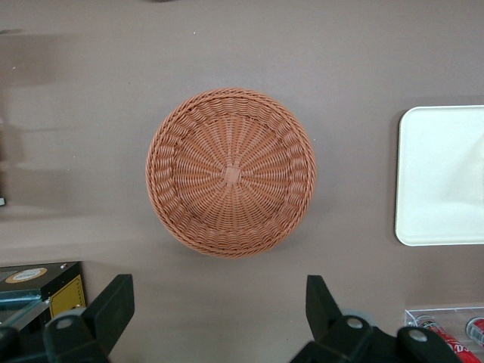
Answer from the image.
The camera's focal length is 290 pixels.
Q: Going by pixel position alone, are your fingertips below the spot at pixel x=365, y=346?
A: no
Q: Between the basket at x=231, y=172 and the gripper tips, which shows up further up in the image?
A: the basket at x=231, y=172
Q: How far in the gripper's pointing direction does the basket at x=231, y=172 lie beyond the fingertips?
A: 392 millimetres
